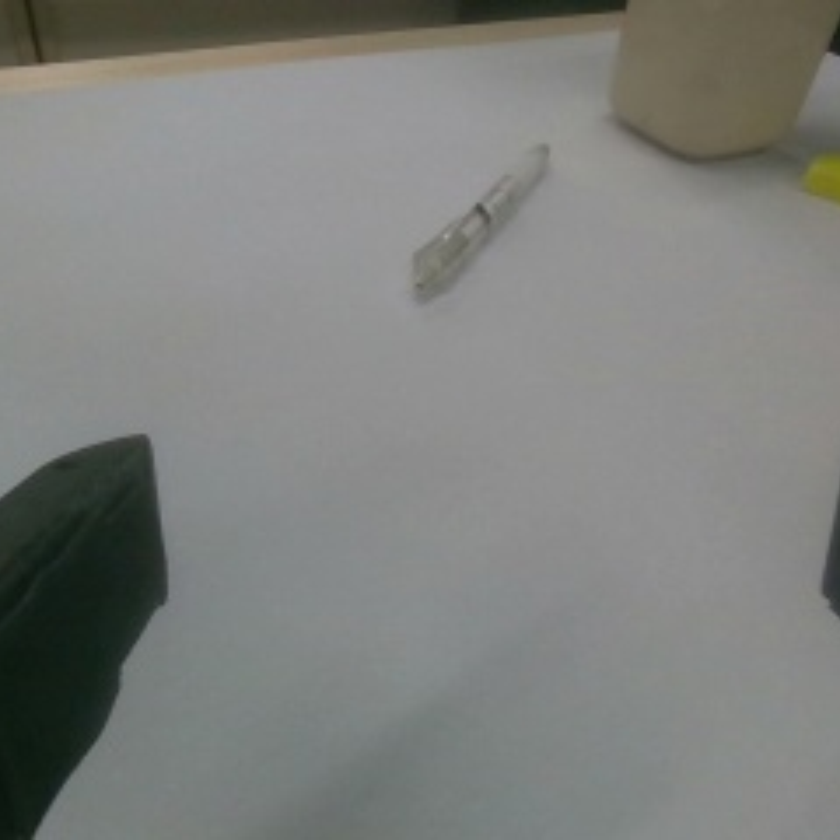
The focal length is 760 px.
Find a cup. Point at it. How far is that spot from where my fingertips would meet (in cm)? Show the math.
Where the fingertips would meet: at (489, 463), depth ≈ 11.2 cm
Cup: at (722, 68), depth ≈ 35.4 cm
Forward = object depth − fingertip depth = 35.4 − 11.2 = 24.2 cm
Right of the fingertips ≈ 13.3 cm
Down from the fingertips ≈ -17.1 cm
Distance = √(forward² + right² + down²) = √(24.2² + 13.3² + (-17.1)²) = 32.5 cm
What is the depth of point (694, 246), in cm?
31.7
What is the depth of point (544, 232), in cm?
31.2
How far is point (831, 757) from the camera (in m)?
0.15
